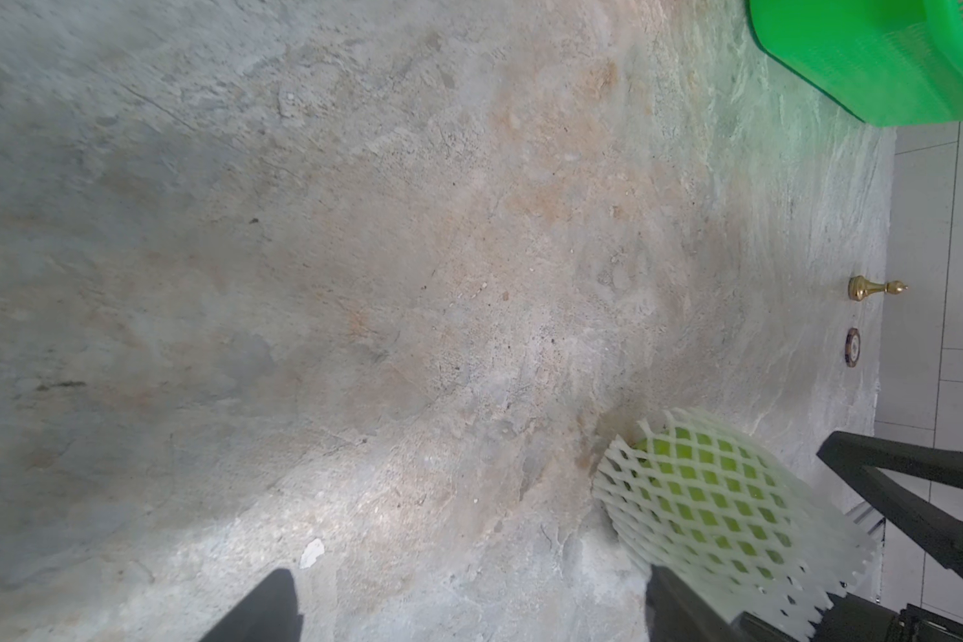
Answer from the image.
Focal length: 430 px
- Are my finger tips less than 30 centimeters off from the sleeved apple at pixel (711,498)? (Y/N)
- Y.
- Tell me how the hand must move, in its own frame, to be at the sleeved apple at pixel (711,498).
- Right by 11.0 centimeters, down by 6.6 centimeters, forward by 8.5 centimeters.
